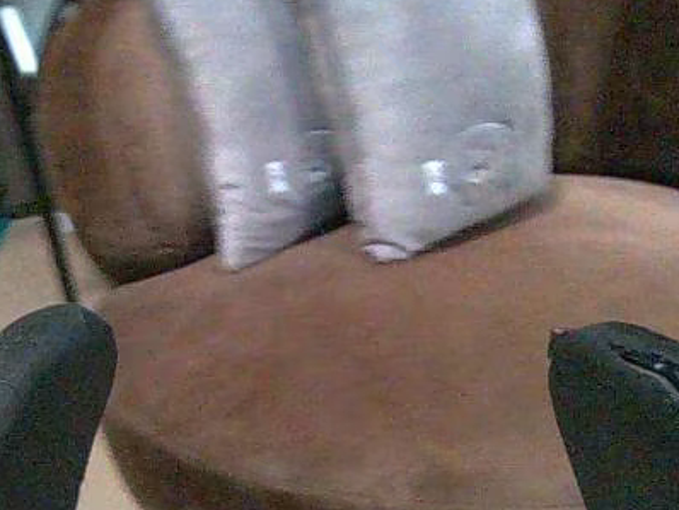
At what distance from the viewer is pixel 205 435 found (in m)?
0.51

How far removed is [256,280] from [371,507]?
0.829 feet

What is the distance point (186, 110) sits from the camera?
68.2 centimetres

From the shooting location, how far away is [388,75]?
1.948 ft

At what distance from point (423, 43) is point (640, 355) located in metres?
0.54

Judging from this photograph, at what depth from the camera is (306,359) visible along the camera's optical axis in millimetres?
532

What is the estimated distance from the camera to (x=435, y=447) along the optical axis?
463 mm

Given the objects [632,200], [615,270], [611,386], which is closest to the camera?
[611,386]

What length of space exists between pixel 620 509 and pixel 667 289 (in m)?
0.51

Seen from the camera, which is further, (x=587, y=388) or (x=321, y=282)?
(x=321, y=282)

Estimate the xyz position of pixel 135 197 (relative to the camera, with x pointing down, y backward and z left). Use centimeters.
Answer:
(-5.9, -69.7, 20.7)

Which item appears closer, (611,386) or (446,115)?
(611,386)

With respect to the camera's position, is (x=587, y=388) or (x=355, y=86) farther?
(x=355, y=86)

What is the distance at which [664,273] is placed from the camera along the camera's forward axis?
569mm

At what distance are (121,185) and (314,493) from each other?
37.8cm

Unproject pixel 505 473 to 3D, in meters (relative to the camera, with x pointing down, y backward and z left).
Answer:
(0.139, -0.449, -0.105)

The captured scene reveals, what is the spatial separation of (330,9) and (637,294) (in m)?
0.33

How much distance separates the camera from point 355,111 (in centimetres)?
61.2

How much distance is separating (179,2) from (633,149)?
0.52 metres

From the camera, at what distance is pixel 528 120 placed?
66.1 centimetres

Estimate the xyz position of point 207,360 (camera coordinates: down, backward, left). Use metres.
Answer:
(0.086, -0.561, 0.109)

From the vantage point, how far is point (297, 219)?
0.69 meters

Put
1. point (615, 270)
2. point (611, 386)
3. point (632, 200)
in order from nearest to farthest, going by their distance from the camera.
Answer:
point (611, 386), point (615, 270), point (632, 200)
